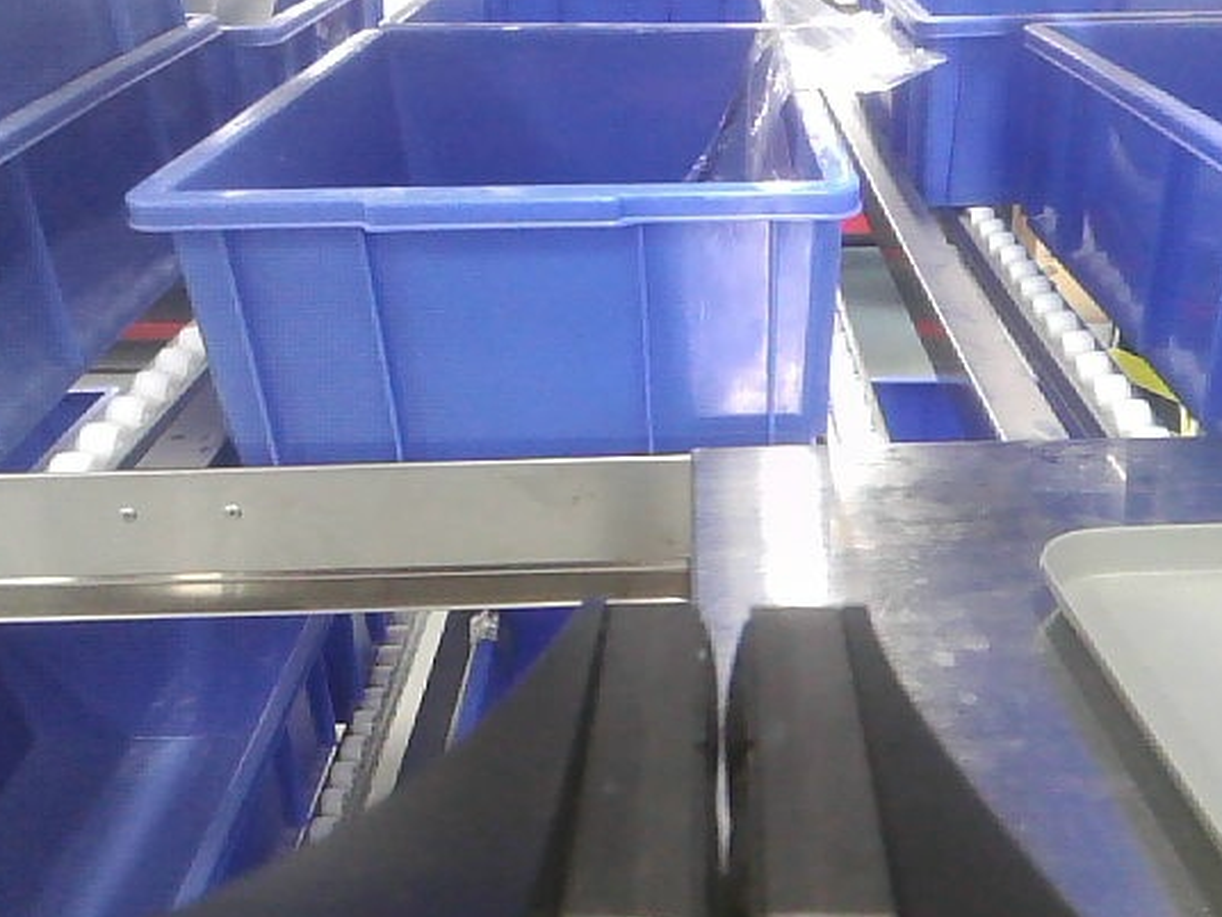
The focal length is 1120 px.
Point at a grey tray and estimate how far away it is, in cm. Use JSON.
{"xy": [1191, 614], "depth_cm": 40.8}
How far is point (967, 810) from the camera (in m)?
0.085
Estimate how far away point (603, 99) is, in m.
0.958
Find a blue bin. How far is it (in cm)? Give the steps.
Position in the image: (507, 277)
Endpoints: (179, 248), (838, 233)
Size in the image = √((838 − 179)² + (248 − 233)²) = 659 px
Actual size ≈ 32.0 cm
Distance = focal length × actual size / size in the image = 1120 × 32.0 / 659 = 54.4 cm
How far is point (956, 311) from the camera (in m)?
0.757
